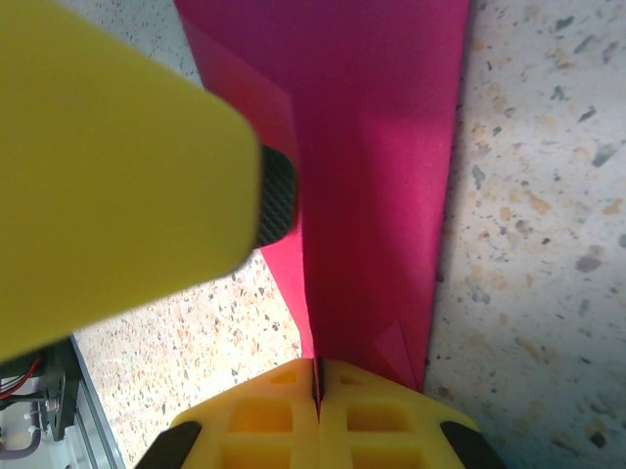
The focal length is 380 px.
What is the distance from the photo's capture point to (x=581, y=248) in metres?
0.061

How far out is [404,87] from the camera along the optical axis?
0.259 feet

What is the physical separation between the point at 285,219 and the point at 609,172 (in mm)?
52

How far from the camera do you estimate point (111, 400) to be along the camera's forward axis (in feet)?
0.757

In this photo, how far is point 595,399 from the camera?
0.194 ft

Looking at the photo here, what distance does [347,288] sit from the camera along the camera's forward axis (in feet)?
0.294

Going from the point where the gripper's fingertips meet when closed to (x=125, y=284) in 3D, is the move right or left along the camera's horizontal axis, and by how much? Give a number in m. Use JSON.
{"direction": "left", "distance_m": 0.016}

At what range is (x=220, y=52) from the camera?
0.359 feet

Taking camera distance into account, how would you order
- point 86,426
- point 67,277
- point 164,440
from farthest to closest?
point 86,426 > point 164,440 > point 67,277

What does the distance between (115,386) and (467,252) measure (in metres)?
0.226

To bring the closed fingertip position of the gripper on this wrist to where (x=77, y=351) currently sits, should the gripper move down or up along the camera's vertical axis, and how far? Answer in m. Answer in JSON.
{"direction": "down", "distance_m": 0.051}

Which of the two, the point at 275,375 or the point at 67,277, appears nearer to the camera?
the point at 67,277

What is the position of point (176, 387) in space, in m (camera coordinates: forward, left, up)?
(0.165, 0.060, -0.065)

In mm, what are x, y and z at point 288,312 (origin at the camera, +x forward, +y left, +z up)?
(113, 8, -22)

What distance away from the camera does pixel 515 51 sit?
0.224 ft

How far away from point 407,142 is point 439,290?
31 mm

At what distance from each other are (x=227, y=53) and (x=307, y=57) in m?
0.029

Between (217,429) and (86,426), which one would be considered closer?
(217,429)

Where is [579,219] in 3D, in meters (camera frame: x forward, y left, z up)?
(0.061, -0.043, 0.003)

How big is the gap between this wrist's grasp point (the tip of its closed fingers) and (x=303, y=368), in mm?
12

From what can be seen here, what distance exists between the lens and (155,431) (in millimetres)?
181

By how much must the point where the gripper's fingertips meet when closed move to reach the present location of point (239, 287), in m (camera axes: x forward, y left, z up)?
(0.039, 0.027, 0.018)

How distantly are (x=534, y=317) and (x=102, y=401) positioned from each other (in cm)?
26.6

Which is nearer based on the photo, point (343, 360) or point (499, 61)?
point (499, 61)

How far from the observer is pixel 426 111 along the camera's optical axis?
77 millimetres

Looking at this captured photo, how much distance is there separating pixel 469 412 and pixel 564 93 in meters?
0.060

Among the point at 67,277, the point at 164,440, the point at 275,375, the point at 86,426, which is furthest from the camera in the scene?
the point at 86,426
